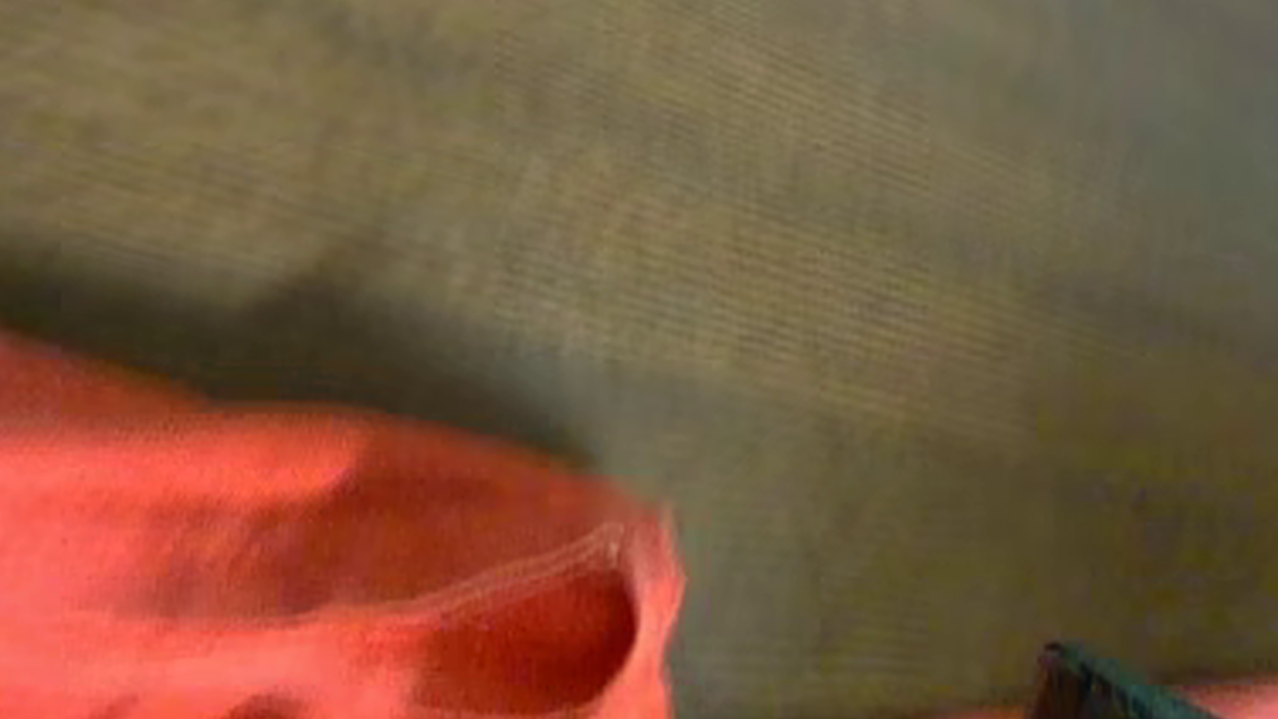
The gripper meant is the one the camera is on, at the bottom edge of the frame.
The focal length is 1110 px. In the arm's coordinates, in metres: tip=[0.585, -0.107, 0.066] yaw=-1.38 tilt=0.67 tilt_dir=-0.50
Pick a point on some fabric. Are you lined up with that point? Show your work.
Fabric: pixel (296, 622)
Spot straight below the gripper: (267, 572)
Gap right in the picture ≈ 0.005 m
Gap up in the picture ≈ -0.007 m
Picture right, in the arm's axes = (cos(yaw), sin(yaw)) = (cos(-1.38), sin(-1.38)) = (0.190, -0.982)
Picture up, in the arm's axes = (-sin(yaw), cos(yaw)) = (0.982, 0.190)
Move = gap right * picture right + gap up * picture up = 0.005 * (0.190, -0.982) + (-0.007) * (0.982, 0.190) = (-0.006, -0.006) m
New position = tip + move = (0.585, -0.107) + (-0.006, -0.006) = (0.579, -0.113) m
Length of the move = sqrt((-0.006)^2 + (-0.006)^2) = 0.008 m
Lined up (within 0.02 m)? 0.008 < 0.02, so yes
